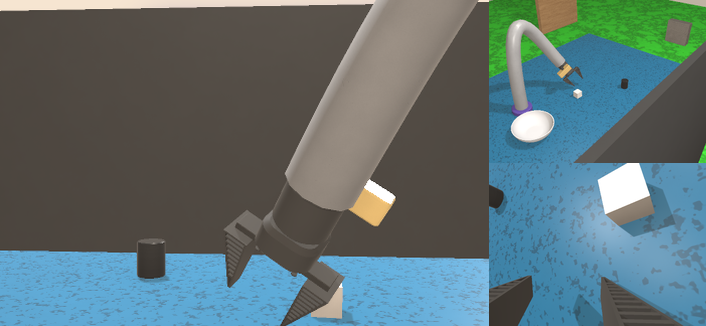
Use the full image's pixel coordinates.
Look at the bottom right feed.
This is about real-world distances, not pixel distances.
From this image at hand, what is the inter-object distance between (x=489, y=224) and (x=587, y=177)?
0.700 feet

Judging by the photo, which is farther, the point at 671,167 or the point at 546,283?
the point at 546,283

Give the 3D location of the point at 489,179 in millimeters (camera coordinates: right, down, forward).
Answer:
(-230, -139, 272)

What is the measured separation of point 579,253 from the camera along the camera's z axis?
0.14 metres

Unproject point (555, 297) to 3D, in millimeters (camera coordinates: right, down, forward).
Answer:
(-45, 56, 141)

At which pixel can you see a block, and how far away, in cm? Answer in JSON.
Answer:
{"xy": [625, 194], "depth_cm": 9.2}

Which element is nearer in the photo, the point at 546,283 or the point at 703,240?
the point at 703,240

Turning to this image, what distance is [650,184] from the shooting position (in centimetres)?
11.7

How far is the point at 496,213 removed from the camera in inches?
9.11

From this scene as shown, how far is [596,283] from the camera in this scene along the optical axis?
123mm

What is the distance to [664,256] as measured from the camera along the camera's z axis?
10.3 centimetres

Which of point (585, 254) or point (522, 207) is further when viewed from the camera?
point (522, 207)

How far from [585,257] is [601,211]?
0.153 feet

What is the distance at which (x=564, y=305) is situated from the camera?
0.441 ft

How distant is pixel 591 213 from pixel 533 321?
135 mm

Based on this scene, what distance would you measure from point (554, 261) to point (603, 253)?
6.0 centimetres

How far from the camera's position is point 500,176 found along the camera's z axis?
0.817 feet

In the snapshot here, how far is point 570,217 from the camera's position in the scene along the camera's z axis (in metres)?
0.15
